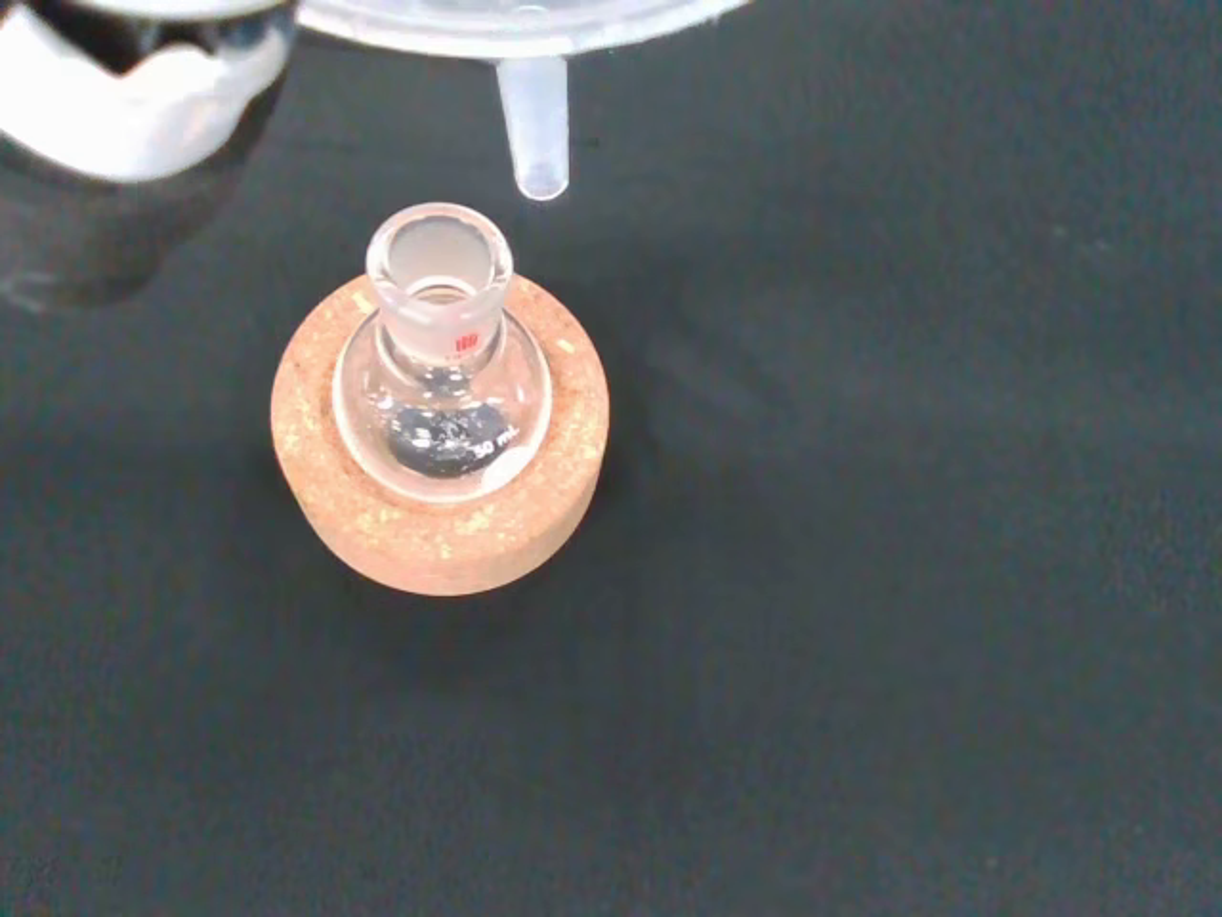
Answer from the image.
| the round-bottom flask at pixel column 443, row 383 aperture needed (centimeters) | 4.6 |
